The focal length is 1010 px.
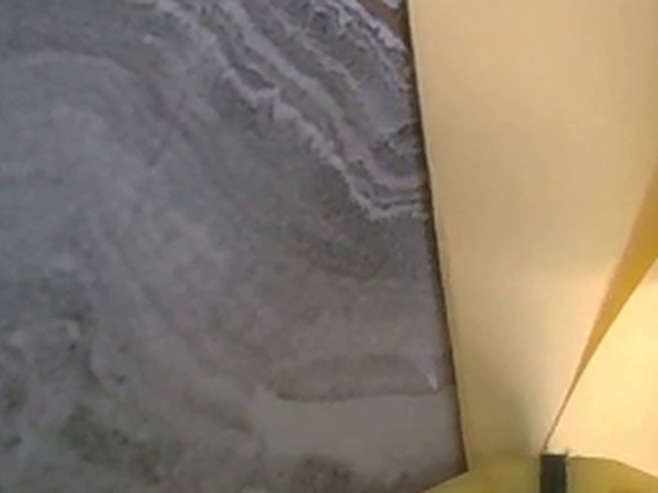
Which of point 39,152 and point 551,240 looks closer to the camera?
point 39,152

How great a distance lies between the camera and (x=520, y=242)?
0.090 m

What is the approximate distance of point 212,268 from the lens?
72 mm

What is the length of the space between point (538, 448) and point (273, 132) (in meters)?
0.045

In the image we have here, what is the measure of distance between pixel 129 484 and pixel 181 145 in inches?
0.89

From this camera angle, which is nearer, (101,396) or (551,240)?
(101,396)

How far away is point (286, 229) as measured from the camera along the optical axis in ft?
0.245

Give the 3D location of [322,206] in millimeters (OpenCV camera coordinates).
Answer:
(0, -3, 76)

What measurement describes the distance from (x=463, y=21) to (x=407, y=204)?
0.016 m

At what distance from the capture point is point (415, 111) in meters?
0.080

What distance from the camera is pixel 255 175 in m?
0.072

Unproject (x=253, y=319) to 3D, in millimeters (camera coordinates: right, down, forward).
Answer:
(-5, 5, 75)

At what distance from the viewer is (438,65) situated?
80 millimetres

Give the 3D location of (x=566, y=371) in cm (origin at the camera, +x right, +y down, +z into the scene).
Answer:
(2.3, 1.2, 9.8)

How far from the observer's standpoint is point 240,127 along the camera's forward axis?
70mm

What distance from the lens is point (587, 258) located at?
0.314 ft

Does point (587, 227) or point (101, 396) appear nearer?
point (101, 396)

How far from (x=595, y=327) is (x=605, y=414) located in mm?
10

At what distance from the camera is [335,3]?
7.3 cm
